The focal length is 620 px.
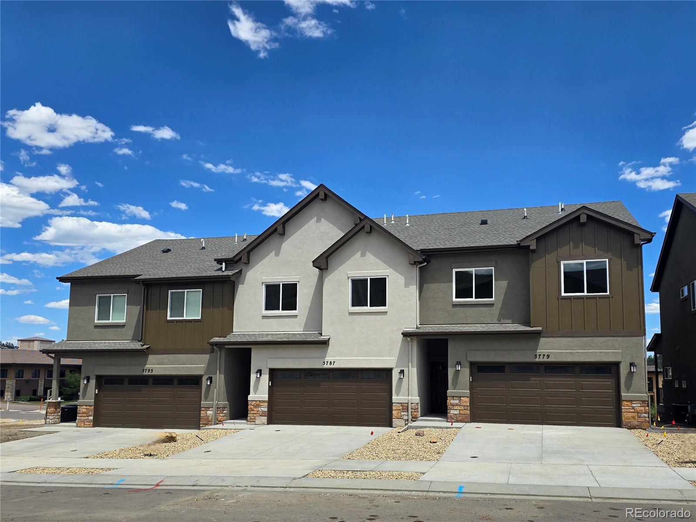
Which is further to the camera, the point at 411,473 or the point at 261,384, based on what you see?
the point at 261,384

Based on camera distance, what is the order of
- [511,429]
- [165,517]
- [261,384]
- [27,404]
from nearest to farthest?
1. [165,517]
2. [511,429]
3. [261,384]
4. [27,404]

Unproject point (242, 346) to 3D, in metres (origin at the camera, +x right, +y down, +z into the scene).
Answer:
(-4.00, 3.24, 23.53)

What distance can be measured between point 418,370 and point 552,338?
4797 millimetres

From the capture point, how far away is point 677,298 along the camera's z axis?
26.9 meters

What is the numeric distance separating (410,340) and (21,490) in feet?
42.3

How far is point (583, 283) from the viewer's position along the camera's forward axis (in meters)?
20.9

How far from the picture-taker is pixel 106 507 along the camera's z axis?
1151 centimetres

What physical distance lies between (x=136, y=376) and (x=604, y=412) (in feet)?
59.0

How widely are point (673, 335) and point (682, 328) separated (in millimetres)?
2231

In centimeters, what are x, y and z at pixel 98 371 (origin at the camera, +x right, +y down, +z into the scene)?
(-1043, 461, 2586)

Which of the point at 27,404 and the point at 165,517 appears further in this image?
the point at 27,404

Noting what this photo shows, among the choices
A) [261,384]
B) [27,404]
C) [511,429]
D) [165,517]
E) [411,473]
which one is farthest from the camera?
[27,404]

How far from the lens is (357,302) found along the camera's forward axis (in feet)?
76.0

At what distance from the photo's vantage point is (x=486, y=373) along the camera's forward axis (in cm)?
2166

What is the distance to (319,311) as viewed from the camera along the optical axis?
24109 mm

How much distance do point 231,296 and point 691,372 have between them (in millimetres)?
18472

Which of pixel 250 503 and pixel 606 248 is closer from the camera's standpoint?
pixel 250 503

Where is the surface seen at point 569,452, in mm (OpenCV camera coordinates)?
(5776, 4982, 16156)

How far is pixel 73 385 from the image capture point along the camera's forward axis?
5306 centimetres

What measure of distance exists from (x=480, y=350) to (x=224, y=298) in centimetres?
1043

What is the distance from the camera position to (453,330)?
2164cm

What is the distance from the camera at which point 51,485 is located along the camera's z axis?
47.2ft
